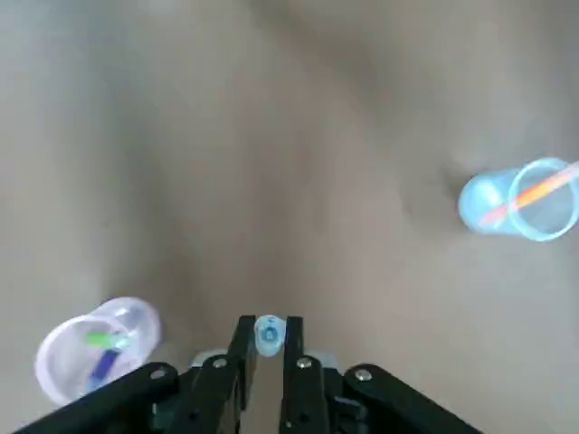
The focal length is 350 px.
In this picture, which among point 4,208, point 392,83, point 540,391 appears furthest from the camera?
point 540,391

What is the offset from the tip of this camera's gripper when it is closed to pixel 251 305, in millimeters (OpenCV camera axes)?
(-42, 56, 292)

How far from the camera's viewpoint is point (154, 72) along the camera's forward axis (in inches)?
16.95

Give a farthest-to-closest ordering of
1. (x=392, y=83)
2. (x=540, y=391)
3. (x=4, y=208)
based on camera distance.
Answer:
(x=540, y=391), (x=392, y=83), (x=4, y=208)

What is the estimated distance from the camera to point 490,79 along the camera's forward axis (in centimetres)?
49.8

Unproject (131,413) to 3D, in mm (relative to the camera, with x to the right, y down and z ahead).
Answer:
(-45, 54, 98)

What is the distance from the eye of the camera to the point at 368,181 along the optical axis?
0.472m

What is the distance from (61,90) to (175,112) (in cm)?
13.3

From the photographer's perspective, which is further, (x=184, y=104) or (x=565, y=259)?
(x=565, y=259)

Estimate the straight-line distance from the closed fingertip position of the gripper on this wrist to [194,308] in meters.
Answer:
0.309

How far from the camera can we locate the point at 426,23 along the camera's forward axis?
484 mm

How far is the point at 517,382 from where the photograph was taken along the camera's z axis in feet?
1.657

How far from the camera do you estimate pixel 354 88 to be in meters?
0.469

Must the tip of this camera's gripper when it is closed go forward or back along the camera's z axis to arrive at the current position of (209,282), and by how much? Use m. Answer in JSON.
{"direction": "forward", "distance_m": 0.285}

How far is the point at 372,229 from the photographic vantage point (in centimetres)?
47.2

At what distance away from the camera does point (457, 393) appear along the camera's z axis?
1.608 ft

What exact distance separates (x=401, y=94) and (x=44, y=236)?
1.596 ft

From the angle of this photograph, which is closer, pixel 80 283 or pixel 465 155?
pixel 80 283

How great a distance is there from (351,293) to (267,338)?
1.047 feet

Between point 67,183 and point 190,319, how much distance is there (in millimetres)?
220

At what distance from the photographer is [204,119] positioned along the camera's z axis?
1.442 ft

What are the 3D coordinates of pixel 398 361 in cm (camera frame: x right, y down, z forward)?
(14.7, 19.0, 47.7)

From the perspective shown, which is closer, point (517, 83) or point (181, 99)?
point (181, 99)

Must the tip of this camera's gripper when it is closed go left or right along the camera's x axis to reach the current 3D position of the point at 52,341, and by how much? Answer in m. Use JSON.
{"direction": "left", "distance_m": 0.223}

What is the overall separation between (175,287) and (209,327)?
67mm

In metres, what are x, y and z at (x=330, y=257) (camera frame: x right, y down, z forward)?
(0.052, 0.046, 0.464)

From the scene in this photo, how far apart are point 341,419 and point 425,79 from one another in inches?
19.35
